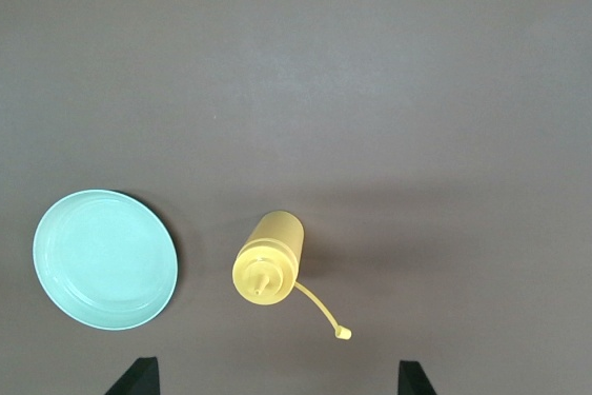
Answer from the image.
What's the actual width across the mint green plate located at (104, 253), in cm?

19.8 cm

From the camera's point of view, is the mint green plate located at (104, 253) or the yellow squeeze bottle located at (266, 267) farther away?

the mint green plate

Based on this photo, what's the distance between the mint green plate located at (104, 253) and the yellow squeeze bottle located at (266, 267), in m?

0.302 m

